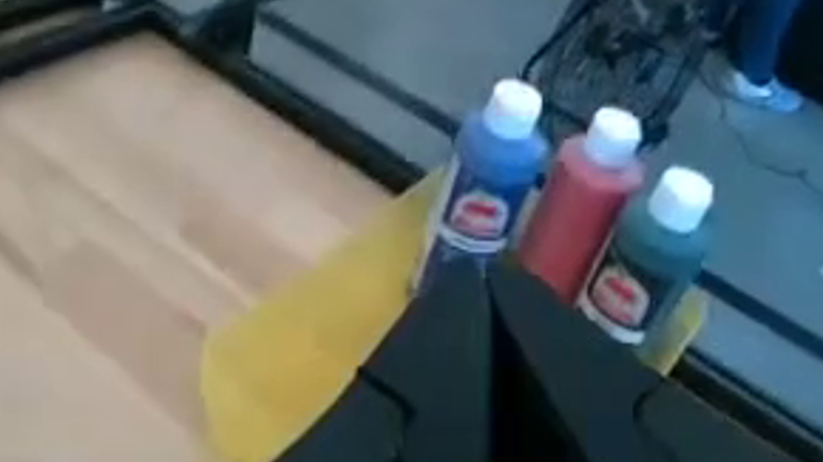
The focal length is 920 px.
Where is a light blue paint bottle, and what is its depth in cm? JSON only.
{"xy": [498, 162], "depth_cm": 50.3}
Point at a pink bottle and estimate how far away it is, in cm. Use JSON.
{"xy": [597, 174], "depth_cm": 50.3}
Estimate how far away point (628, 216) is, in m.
0.484
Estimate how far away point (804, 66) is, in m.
2.848
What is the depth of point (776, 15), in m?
2.687
